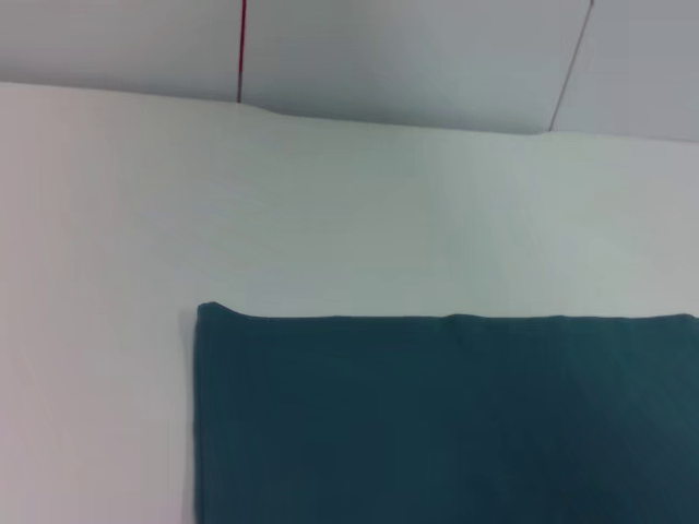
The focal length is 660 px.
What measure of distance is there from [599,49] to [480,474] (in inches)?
24.10

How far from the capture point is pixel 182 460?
345 millimetres

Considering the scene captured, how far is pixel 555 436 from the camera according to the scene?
399mm

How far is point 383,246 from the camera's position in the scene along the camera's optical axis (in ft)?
1.82

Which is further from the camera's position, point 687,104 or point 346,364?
point 687,104

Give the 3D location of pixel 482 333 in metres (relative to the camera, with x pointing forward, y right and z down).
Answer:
(0.472, 0.099, 0.048)

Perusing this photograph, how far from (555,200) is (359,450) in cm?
41.6

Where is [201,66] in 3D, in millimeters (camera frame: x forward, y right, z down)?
(741, -156, -222)

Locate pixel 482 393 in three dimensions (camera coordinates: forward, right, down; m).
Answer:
(0.421, 0.088, 0.080)

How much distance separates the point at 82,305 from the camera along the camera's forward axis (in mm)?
435

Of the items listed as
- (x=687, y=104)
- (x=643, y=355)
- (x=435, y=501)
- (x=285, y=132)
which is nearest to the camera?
(x=435, y=501)

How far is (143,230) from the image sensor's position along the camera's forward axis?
52.0 cm

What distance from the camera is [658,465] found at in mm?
392

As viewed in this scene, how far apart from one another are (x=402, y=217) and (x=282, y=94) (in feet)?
0.83

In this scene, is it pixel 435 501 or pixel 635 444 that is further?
pixel 635 444

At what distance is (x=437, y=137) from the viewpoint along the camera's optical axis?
2.572ft

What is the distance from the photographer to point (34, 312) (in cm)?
42.2

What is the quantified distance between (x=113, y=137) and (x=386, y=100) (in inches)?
12.34

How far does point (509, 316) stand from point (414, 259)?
0.09 meters

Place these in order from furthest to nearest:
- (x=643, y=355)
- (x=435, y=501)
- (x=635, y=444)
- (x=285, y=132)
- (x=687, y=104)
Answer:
(x=687, y=104) > (x=285, y=132) > (x=643, y=355) > (x=635, y=444) > (x=435, y=501)

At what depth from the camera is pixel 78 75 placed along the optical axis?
73.1 centimetres

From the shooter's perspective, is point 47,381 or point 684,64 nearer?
point 47,381

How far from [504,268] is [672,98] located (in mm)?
466
